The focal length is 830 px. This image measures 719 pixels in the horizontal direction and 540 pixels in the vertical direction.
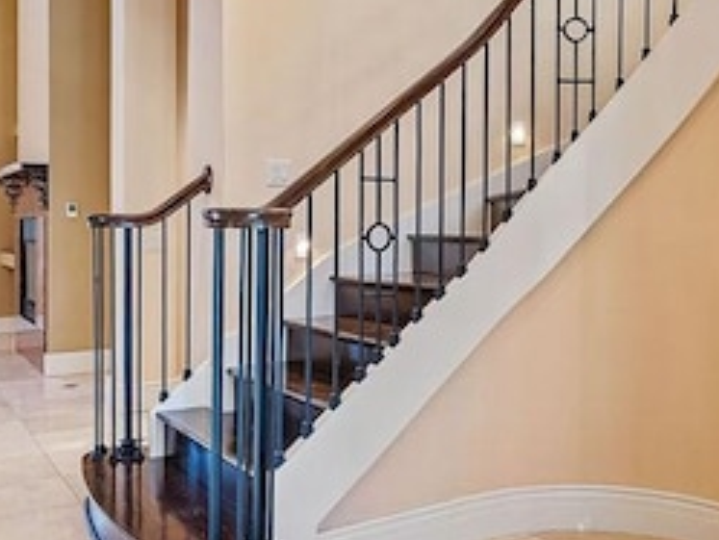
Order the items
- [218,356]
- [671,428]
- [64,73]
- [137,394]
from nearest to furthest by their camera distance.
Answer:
[218,356]
[671,428]
[137,394]
[64,73]

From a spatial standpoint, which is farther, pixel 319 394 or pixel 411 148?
pixel 411 148

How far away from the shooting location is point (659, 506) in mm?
3302

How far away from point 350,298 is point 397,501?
1.13 m

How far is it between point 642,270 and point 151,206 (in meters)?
3.84

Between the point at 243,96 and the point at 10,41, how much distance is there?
7279 millimetres

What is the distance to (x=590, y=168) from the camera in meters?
3.22

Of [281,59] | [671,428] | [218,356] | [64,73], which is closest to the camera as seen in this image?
[218,356]

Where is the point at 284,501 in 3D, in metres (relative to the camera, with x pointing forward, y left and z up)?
(2.92, 0.24, -0.78)

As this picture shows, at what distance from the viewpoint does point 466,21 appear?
473cm

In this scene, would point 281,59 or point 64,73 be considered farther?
point 64,73

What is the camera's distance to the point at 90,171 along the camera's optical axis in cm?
757

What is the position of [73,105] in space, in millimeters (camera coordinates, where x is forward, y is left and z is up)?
(7504, 2442, 1446)

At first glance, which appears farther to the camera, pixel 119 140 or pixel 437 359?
pixel 119 140

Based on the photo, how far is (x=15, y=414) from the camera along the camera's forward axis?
5.97 m

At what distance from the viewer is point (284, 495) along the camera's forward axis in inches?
115

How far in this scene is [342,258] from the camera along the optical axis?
171 inches

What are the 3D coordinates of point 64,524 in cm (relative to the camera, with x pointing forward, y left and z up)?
(375, 123, -107)

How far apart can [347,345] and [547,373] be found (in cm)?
84

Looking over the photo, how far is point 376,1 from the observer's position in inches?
174

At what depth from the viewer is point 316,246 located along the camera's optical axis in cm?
429

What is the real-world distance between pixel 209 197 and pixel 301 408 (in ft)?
4.35

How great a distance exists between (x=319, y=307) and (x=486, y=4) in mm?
2064
